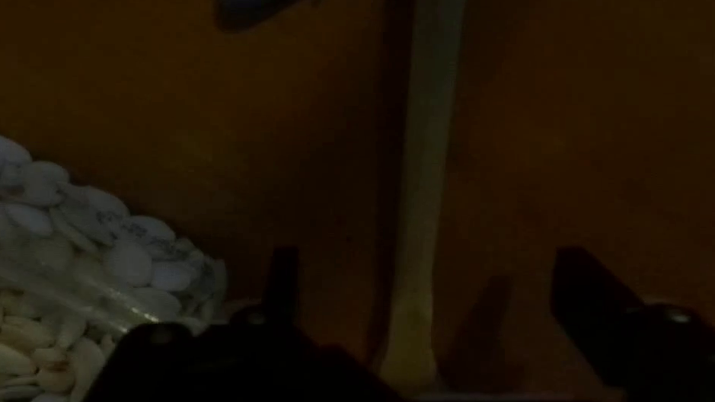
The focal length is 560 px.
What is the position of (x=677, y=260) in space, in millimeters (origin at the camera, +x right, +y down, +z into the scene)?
(105, 20, 191)

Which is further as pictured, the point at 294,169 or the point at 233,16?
the point at 294,169

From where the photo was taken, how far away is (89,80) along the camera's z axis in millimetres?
173

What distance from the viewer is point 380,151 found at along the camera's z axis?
17.8 cm

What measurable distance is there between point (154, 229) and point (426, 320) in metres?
0.101

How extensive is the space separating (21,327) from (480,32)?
0.171 m

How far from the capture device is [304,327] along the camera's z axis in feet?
0.697

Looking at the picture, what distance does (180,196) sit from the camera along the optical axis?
0.622 ft

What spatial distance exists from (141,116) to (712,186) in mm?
180

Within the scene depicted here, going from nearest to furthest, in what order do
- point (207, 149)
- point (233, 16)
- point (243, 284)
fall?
point (233, 16)
point (207, 149)
point (243, 284)

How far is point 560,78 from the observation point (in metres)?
0.165

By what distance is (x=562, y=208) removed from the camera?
18.4 centimetres

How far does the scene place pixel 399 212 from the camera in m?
0.187

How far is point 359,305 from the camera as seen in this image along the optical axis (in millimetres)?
206

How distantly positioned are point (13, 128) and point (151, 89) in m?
0.052

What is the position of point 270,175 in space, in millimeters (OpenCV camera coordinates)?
(-29, -8, 184)

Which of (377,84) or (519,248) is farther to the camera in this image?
(519,248)

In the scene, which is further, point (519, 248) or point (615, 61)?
point (519, 248)

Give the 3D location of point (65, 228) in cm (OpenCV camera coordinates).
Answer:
(-9.1, 0.9, 16.8)

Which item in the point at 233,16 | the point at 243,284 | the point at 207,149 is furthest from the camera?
the point at 243,284

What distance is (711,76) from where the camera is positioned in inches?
6.41

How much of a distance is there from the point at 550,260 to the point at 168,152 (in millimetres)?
134

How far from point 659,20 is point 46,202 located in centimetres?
18.5
